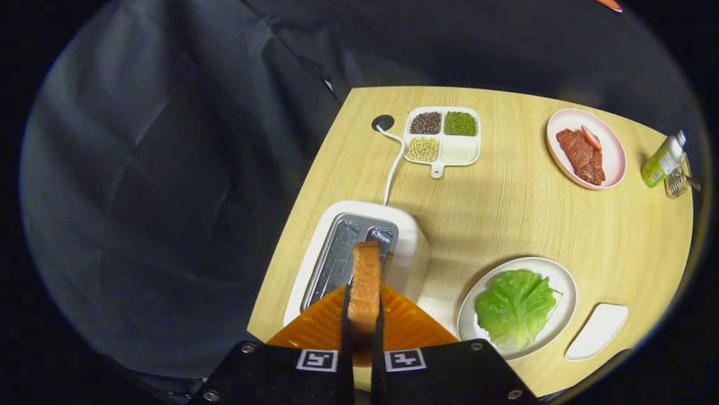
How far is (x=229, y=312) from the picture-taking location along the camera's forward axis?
80.0 centimetres

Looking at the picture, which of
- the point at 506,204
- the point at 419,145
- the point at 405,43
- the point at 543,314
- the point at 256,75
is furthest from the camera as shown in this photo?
the point at 256,75

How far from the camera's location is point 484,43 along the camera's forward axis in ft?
1.304

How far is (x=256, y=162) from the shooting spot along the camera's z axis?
2.811 ft

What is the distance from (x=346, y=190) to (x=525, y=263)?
377 millimetres

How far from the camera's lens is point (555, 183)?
328 mm

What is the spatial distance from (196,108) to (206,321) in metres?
0.930

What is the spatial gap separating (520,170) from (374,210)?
12.20 inches

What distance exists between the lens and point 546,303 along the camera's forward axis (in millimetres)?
242

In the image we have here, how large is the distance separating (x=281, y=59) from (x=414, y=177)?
2.209 feet

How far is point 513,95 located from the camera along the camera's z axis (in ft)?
1.411

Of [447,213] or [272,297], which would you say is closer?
[447,213]

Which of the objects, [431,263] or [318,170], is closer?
[431,263]

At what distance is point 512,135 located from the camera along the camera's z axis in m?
0.401

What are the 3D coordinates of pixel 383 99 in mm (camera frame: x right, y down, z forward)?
(65, -318, 583)

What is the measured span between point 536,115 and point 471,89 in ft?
0.604

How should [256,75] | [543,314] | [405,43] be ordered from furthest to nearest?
[256,75] → [405,43] → [543,314]

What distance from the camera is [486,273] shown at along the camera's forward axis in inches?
12.95

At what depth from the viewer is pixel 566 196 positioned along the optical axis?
310 millimetres

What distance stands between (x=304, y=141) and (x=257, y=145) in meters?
0.200

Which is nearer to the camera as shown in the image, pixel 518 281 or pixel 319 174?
pixel 518 281

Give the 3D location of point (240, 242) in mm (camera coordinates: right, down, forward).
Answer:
(-462, 183, 832)

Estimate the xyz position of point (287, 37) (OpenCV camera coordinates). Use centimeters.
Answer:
(-25.2, -63.9, 59.4)
